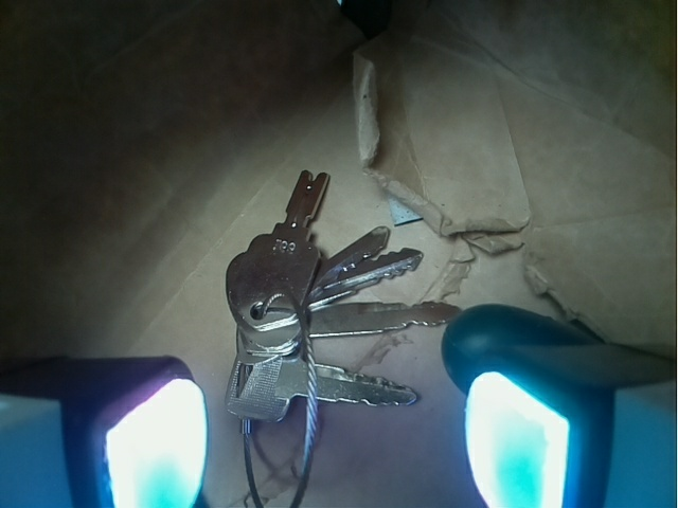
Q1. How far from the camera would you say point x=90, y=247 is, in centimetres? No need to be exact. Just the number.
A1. 11

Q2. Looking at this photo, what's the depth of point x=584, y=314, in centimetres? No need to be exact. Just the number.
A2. 8

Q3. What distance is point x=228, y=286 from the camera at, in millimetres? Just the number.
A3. 104

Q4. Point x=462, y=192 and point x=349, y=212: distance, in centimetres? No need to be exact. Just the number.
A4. 3

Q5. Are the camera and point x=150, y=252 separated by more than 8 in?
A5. No

